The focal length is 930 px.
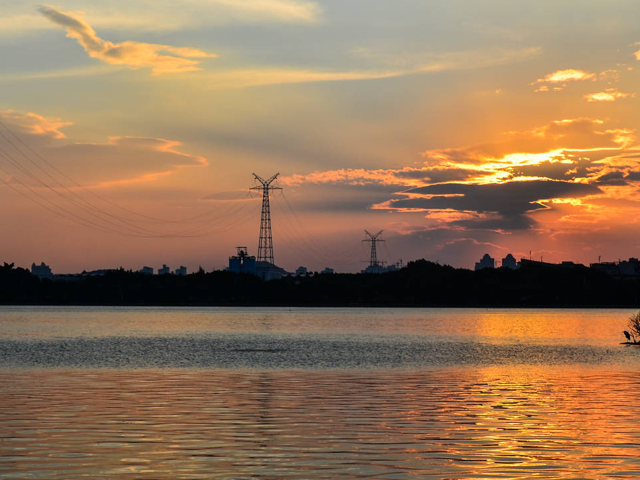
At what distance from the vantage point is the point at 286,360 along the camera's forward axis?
70.2 m

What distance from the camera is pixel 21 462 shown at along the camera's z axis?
80.3 feet

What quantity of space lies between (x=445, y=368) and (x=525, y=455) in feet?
127

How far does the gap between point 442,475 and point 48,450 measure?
445 inches

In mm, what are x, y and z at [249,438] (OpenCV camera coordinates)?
(-2201, 6192, 29169)

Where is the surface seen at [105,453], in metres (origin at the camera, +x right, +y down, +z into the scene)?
(-5.93, 5.92, 26.01)

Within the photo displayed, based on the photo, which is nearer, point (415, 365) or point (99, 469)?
point (99, 469)

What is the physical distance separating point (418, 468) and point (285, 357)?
51133mm

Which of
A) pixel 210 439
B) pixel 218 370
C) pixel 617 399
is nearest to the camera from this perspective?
pixel 210 439

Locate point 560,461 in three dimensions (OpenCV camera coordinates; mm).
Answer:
(6430, 5922, 24903)

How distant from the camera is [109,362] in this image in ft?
222

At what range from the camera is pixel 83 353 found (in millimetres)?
78963

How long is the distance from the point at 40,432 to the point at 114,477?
8831 millimetres

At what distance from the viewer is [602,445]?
27937mm

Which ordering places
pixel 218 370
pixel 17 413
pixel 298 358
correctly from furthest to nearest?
pixel 298 358 → pixel 218 370 → pixel 17 413

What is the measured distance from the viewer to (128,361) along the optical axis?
6921 cm

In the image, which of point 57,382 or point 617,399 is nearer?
point 617,399

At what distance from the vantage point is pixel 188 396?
43234 mm

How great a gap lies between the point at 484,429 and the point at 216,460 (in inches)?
412

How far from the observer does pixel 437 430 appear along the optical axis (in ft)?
102

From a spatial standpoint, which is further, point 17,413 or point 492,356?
point 492,356

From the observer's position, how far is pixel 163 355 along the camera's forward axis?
7702 cm

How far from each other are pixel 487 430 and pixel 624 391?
1811 centimetres
